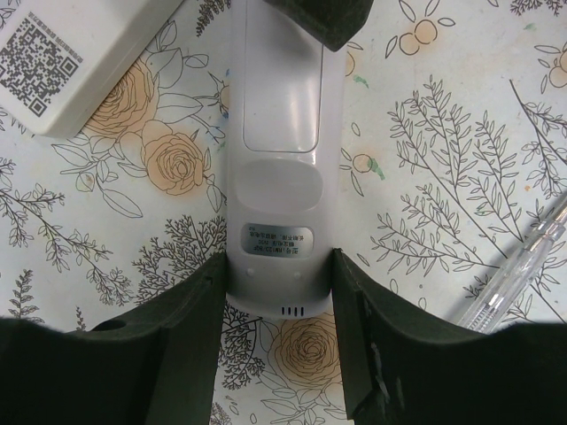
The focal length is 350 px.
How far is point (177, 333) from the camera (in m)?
0.075
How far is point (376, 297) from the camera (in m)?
0.095
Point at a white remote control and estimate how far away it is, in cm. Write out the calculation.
Position in the image: (286, 79)
Edge pixels: (228, 157), (338, 161)
Span in pixels = √((338 − 228)² + (161 − 157)²) = 110 px
Physical span ≈ 4.2 cm
Distance = focal length × physical span / span in pixels = 350 × 4.2 / 110 = 13.4 cm
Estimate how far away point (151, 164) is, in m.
0.152
